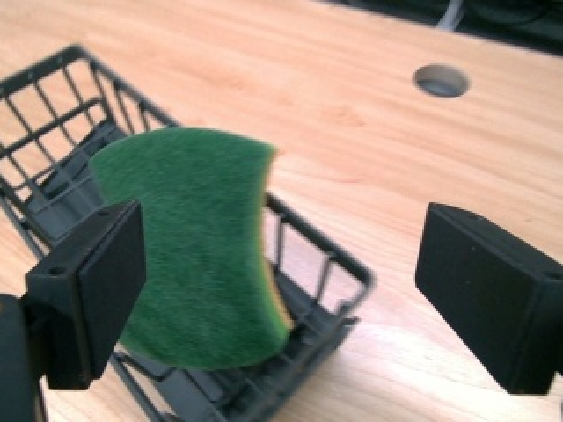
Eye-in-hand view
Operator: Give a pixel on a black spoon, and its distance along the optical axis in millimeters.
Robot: can't see any black spoon
